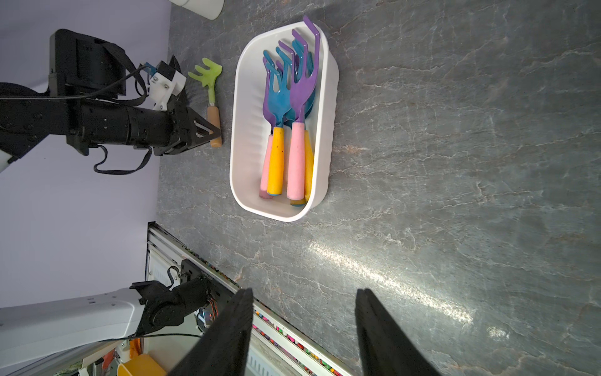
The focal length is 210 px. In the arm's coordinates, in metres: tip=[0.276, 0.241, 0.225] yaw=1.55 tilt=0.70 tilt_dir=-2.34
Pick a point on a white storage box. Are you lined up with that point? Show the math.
White storage box: pixel (251, 128)
Going straight down, the gripper lands at: (389, 224)
Error right in the picture ≈ -0.218 m
Error up in the picture ≈ 0.135 m
Picture right, in the arm's axes = (cos(yaw), sin(yaw)) = (cos(1.55), sin(1.55)) = (0.021, 1.000)
Picture up, in the arm's axes = (-sin(yaw), cos(yaw)) = (-1.000, 0.021)
Move = error right × picture right + error up × picture up = -0.218 × (0.021, 1.000) + 0.135 × (-1.000, 0.021) = (-0.140, -0.215) m
Target = tip + move = (0.276, 0.241) + (-0.140, -0.215) = (0.136, 0.026) m
Distance to move = √((-0.140)² + (-0.215)²) = 0.257 m
Lined up (within 0.02 m)? 0.257 ≥ 0.02, so no
